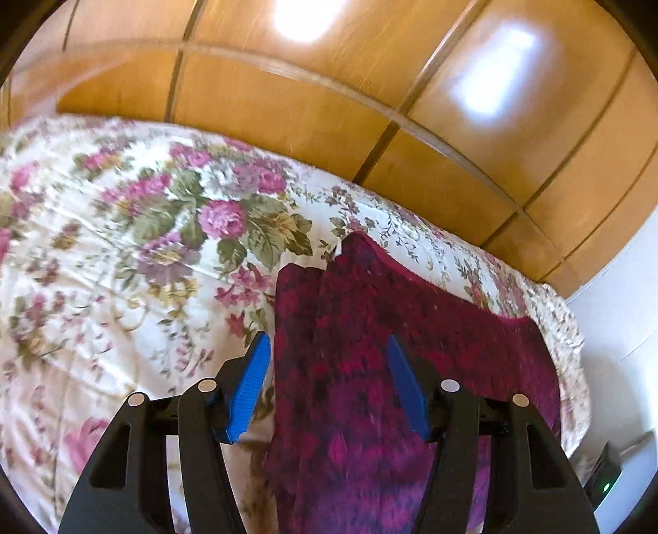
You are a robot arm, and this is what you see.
Is it the cloth at (370,329) or the point at (320,166) that's closer to the camera?
=> the cloth at (370,329)
Is it the point at (533,379) or the point at (186,92) that's closer to the camera?
=> the point at (533,379)
Is it the point at (216,139) or the point at (341,137) that's closer to the camera?
=> the point at (216,139)
In three-dimensional space, how far apart are the point at (341,137) and the point at (503,95)?
=> approx. 0.329 meters
Please tell me the depth of the point at (503,95) as seen from the camera.
=> approx. 0.292 meters
please estimate depth for the point at (270,161)
=> approx. 0.352 meters
Between the cloth at (370,329) and the point at (216,139), how far is it?
=> approx. 0.368 meters
